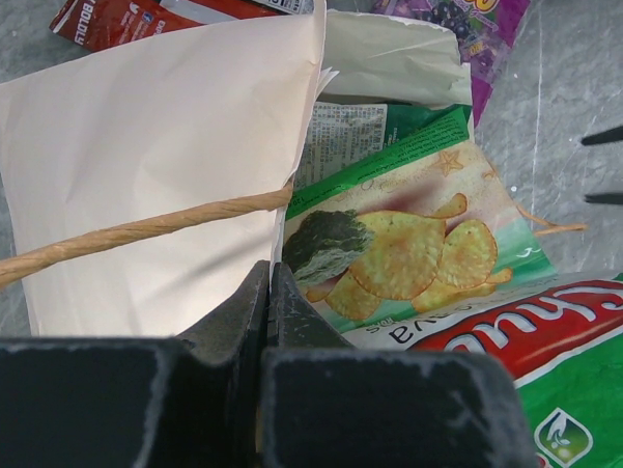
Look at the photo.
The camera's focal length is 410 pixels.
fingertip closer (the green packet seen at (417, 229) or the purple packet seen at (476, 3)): The green packet.
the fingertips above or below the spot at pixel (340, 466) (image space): Above.
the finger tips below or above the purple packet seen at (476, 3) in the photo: Below.
